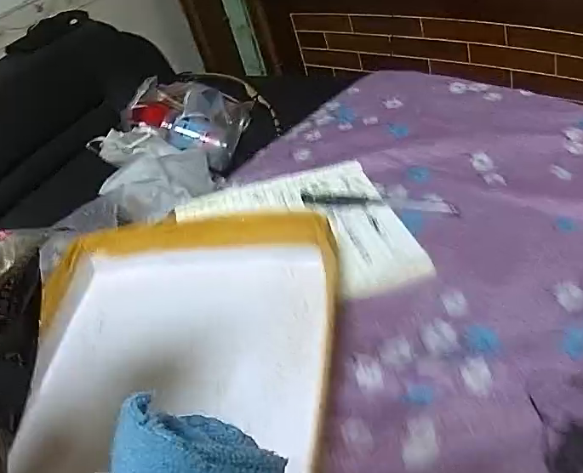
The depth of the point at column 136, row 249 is 17.4in.
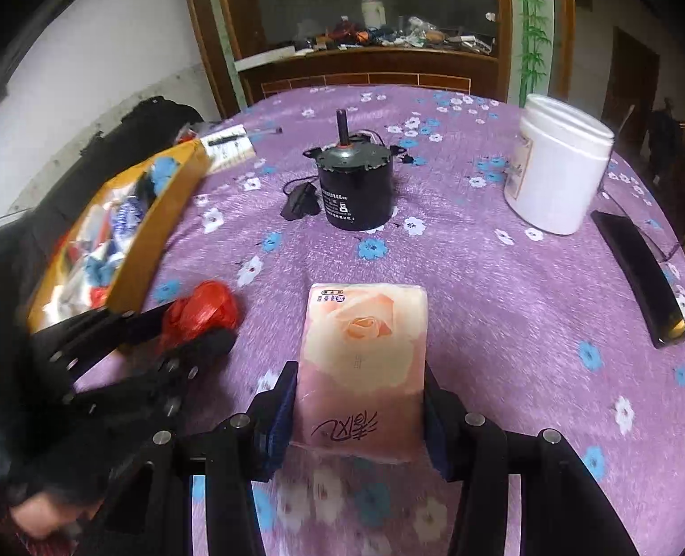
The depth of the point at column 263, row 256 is 8.3in.
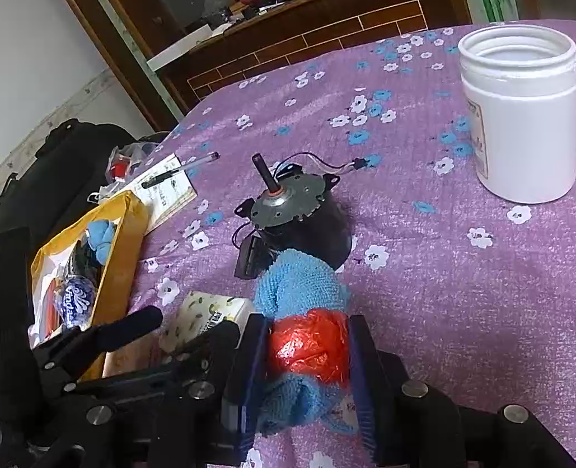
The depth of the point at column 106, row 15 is 50.4in.
